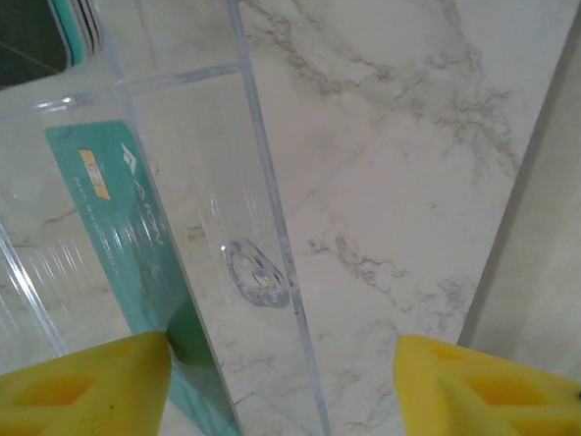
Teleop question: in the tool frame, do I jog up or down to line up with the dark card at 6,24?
up
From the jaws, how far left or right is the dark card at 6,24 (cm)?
8.7 left
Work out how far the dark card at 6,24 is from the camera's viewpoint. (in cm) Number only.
11.9
